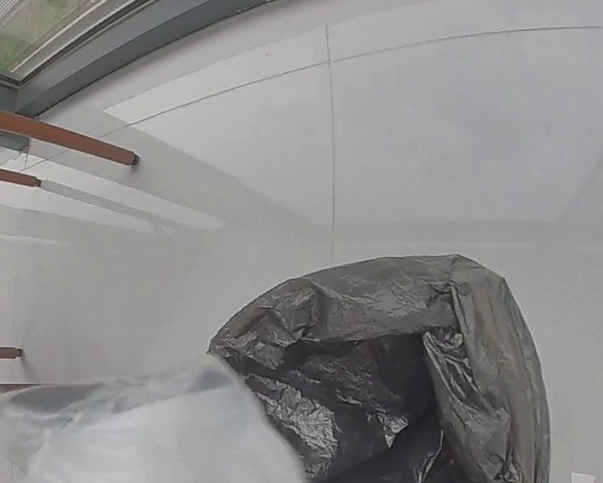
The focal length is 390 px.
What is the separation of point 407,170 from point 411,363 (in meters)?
0.273

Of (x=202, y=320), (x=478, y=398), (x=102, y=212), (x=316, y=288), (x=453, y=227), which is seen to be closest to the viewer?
(x=478, y=398)

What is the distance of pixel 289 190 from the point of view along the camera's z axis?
1.739 feet

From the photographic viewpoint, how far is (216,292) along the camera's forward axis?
0.549 meters

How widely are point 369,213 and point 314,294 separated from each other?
0.256 m

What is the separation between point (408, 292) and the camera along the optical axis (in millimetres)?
221

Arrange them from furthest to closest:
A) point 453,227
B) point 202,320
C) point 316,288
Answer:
point 202,320, point 453,227, point 316,288

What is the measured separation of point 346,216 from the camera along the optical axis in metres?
0.496

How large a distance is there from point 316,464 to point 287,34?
0.547 m

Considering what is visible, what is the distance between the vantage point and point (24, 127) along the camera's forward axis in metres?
0.462

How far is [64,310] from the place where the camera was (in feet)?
2.247

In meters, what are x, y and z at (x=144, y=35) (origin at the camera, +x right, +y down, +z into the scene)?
(-0.242, -0.366, 0.629)

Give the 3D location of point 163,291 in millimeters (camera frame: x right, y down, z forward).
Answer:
(-209, 74, 585)

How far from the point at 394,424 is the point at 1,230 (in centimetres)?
102.5

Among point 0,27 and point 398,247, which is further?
point 0,27

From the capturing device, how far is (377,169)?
1.608ft

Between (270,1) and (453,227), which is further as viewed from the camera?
(270,1)

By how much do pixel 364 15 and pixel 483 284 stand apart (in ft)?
1.439

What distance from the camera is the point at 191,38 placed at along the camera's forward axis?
64.3 cm

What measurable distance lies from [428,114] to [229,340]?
35.5 centimetres

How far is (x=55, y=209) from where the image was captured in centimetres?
74.2

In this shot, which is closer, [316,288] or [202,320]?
[316,288]

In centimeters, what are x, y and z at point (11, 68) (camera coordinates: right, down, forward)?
(-63.3, -44.8, 75.1)
